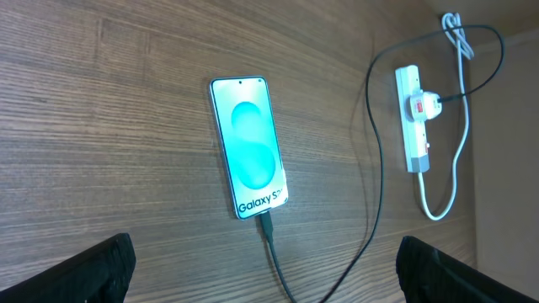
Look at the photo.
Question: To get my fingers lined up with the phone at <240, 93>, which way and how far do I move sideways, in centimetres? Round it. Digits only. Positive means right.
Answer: -3

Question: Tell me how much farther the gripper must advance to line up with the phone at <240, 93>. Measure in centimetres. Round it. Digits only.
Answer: 21

